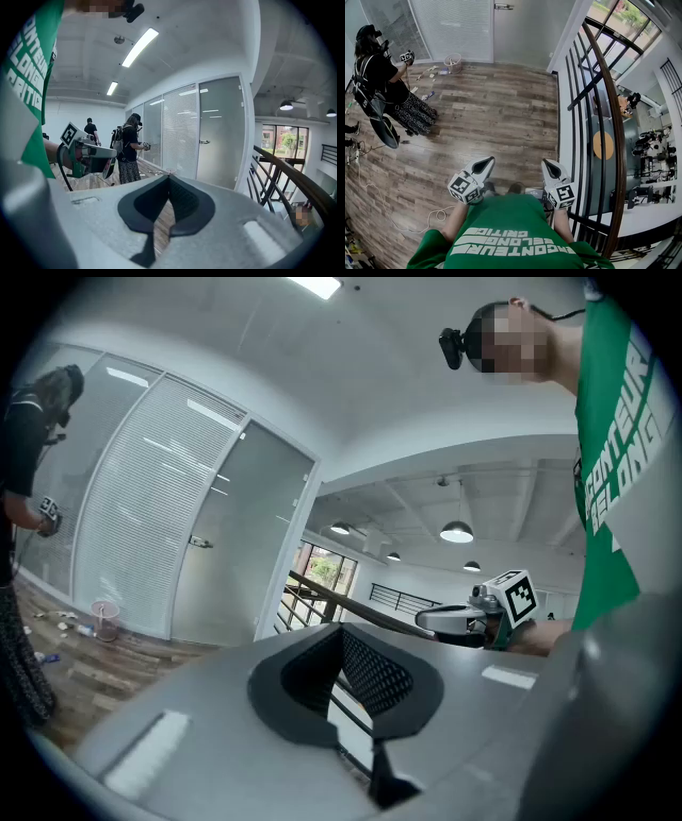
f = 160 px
### Check whether the distance from the camera to the door at (229, 543) is below 0.7 metres.
nope

### Which is further into the scene, pixel (472, 488) or pixel (408, 420)? Reply in plain English.
As for pixel (472, 488) and pixel (408, 420), the farther away is pixel (472, 488).

### Need the farther of pixel (234, 547) and pixel (349, 578) from the camera. Reply in plain English.
Of the two, pixel (234, 547) and pixel (349, 578), the farther is pixel (349, 578).

### Could you check which is nearer to the camera, pixel (433, 422) or pixel (305, 449)? Reply in plain English.
Pixel (433, 422) and pixel (305, 449) differ in depth, and the closer of them is pixel (433, 422).

### Depth estimate for pixel (193, 518), please. Reply in plain English.
Along the camera's viewing axis, pixel (193, 518) is 1.07 metres out.

